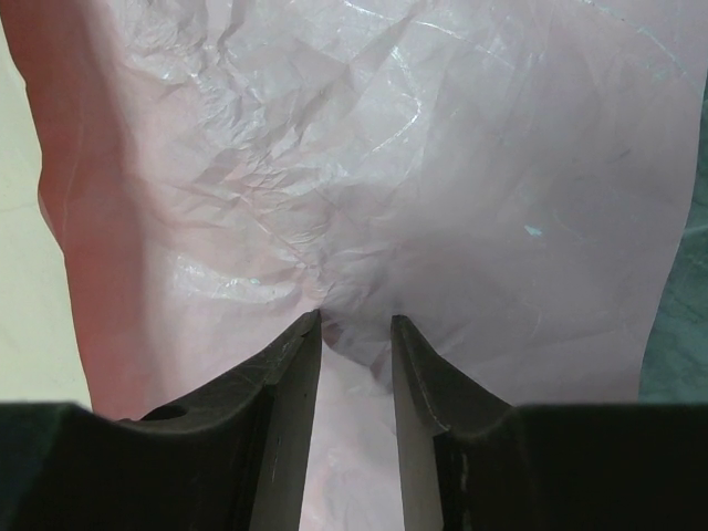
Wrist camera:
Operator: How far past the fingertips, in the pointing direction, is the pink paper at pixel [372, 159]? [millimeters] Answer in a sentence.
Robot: Moving straight along its axis, the tool tip reaches the level of the pink paper after 20 millimetres.
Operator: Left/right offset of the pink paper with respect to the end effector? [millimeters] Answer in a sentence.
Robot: I need to move sideways to line up with the pink paper, and the move is 6 millimetres right.
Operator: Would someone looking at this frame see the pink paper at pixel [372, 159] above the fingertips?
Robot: Yes.
